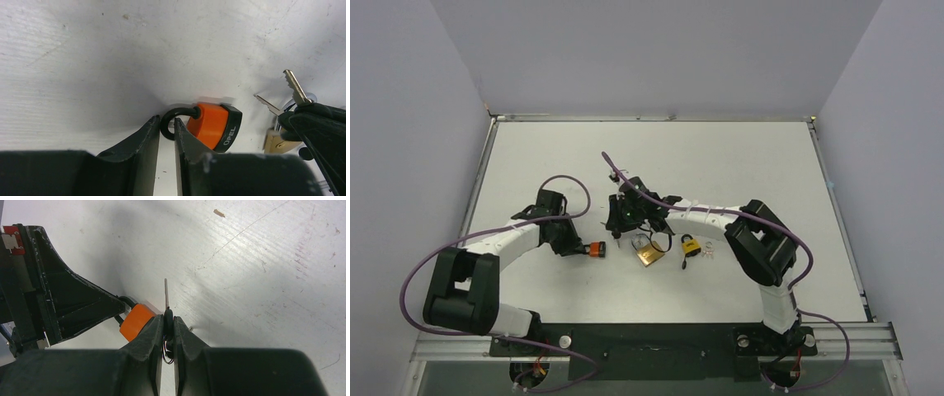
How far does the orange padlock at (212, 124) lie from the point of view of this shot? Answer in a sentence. From the lens, the orange padlock at (212, 124) is about 15.0cm away.
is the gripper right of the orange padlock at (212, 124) Nope.
